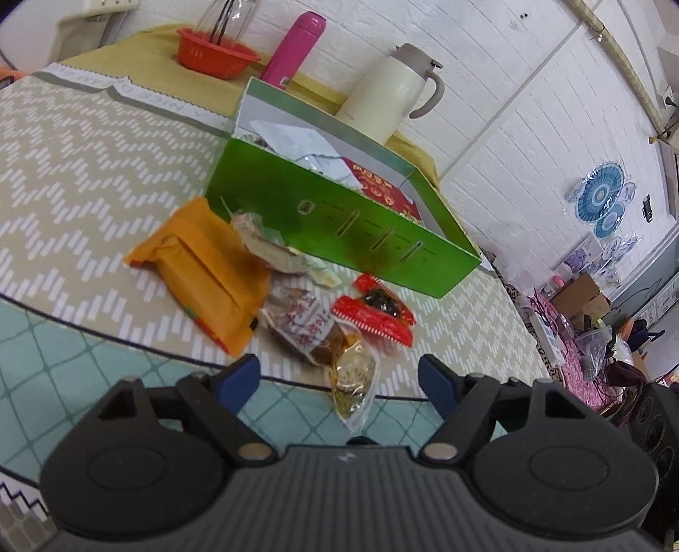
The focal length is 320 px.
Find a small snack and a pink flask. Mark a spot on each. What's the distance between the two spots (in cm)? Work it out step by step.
Small snack: pixel (296, 317), depth ~ 17.5 cm
Pink flask: pixel (307, 29), depth ~ 46.0 cm
Difference in the image plane ~ 50.7 cm
Depth difference = 46.0 - 17.5 = 28.5 cm
Straight-line distance = sqrt(difference in the image plane**2 + depth difference**2) = sqrt(50.7**2 + 28.5**2) = 58.2 cm
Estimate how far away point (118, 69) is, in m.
0.273
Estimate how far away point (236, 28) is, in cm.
41.6
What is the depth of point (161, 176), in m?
0.213
